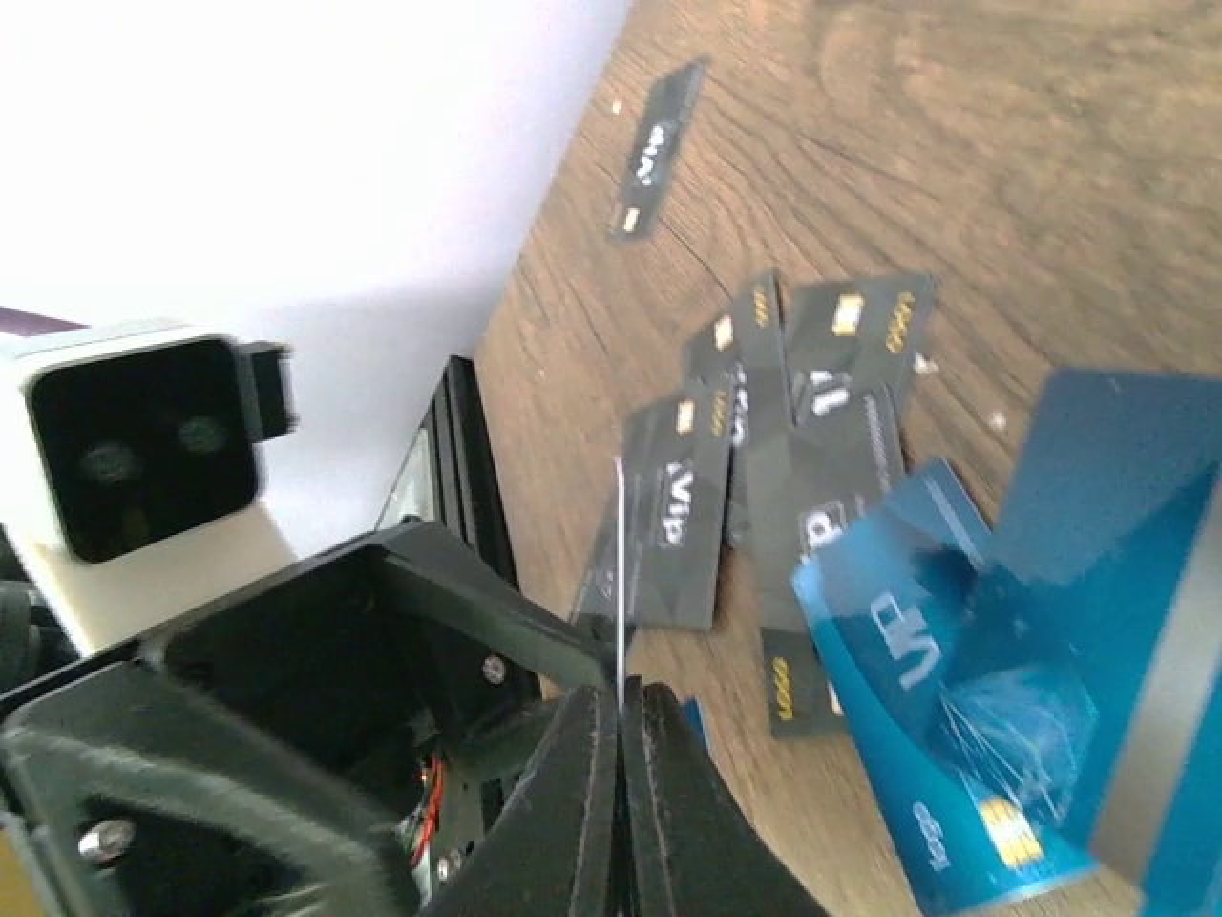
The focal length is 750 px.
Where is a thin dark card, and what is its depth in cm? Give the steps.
Position in the image: (673, 96)
Edge pixels: (627, 239), (682, 68)
Size in pixels = √((682 - 627)² + (239 - 68)²) = 180 px
True size ≈ 8.6 cm
Depth = focal length × true size / size in pixels = 750 × 8.6 / 180 = 35.8 cm
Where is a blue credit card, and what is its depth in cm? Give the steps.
Position in the image: (1079, 696)
Edge pixels: (1074, 371), (1074, 841)
Size in pixels = 841 - 371 = 470 px
True size ≈ 8.9 cm
Depth = focal length × true size / size in pixels = 750 × 8.9 / 470 = 14.2 cm
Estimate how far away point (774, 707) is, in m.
0.202
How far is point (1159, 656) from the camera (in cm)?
12.5
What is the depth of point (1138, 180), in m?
0.150
